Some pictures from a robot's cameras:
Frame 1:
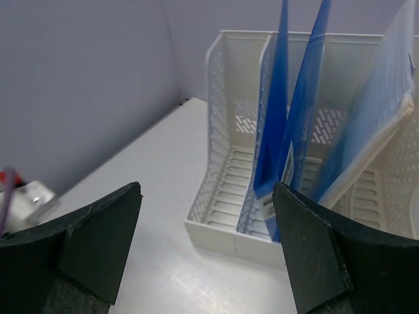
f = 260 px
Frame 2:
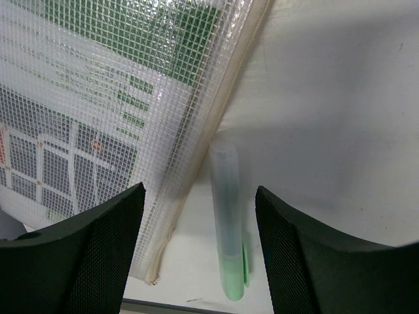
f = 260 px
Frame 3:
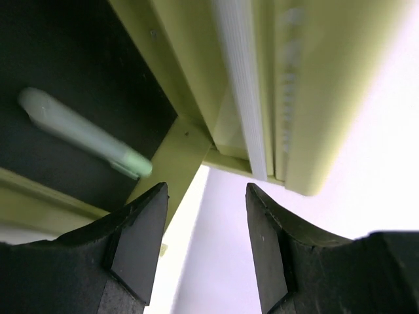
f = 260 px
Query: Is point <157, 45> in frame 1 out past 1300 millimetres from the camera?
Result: no
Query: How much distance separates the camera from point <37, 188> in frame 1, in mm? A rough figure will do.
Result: I'd say 304 millimetres.
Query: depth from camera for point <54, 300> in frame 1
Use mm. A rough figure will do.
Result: About 72 millimetres.
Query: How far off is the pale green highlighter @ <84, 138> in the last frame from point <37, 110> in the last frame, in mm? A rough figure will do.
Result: 36 millimetres or so.
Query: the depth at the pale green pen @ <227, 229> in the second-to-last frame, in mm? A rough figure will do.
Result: Maybe 160 millimetres.
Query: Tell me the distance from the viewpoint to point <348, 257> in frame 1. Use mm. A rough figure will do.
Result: I'd estimate 63 millimetres.
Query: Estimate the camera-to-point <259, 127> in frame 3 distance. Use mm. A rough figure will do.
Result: Somewhere near 161 millimetres.
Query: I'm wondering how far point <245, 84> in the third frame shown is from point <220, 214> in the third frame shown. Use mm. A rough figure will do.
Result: About 405 millimetres apart.
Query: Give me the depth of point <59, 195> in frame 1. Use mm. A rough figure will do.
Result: Its depth is about 615 millimetres.
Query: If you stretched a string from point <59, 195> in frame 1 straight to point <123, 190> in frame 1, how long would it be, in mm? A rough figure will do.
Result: My estimate is 595 millimetres.
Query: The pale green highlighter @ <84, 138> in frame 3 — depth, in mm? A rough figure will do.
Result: The depth is 173 millimetres.
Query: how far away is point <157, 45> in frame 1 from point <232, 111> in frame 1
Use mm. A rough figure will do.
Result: I'd say 319 millimetres.
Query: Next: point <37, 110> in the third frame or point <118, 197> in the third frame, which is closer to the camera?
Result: point <37, 110> in the third frame
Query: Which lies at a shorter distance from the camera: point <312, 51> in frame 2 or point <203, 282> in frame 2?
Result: Point <312, 51> in frame 2 is the nearer one.
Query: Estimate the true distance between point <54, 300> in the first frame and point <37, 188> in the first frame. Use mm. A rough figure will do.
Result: roughly 285 millimetres
